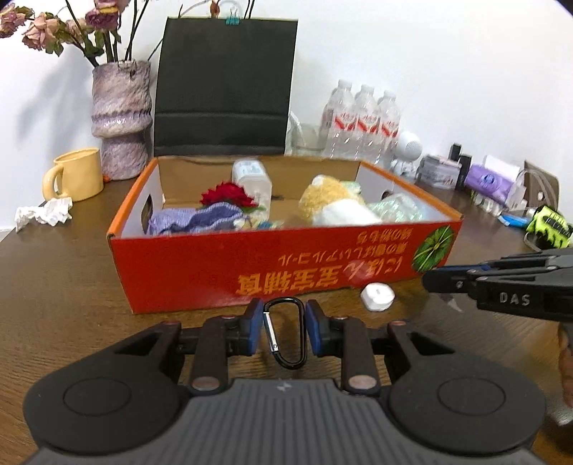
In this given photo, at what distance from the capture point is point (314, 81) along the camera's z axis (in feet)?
1.78

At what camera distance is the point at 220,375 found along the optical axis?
62mm

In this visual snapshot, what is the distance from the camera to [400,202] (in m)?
0.28

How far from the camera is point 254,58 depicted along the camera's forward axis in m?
0.40

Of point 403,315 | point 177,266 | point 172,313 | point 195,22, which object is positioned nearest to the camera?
point 177,266

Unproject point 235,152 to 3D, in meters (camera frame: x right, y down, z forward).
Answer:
(-0.093, -0.163, 0.480)

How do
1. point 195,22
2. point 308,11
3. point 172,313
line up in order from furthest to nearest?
1. point 308,11
2. point 195,22
3. point 172,313

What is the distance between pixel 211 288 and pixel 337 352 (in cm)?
11.6

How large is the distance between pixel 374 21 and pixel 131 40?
554mm

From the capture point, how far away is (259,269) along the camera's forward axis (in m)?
0.19

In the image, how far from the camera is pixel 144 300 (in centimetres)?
17.6

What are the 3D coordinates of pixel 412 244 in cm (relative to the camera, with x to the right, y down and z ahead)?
(11.9, 0.4, 22.9)

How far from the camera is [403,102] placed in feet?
1.97

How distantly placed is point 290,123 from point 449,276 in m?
0.51

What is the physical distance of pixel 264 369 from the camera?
0.518 ft

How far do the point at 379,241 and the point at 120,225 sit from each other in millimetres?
200

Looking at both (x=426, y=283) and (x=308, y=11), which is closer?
(x=426, y=283)

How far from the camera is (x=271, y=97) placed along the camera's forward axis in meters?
0.44

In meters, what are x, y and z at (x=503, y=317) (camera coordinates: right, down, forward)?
(0.239, 0.085, 0.209)

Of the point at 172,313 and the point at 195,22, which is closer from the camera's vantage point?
the point at 172,313

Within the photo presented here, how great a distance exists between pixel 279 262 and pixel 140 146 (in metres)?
0.45

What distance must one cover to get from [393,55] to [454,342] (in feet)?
2.21

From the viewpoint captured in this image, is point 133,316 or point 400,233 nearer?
point 133,316
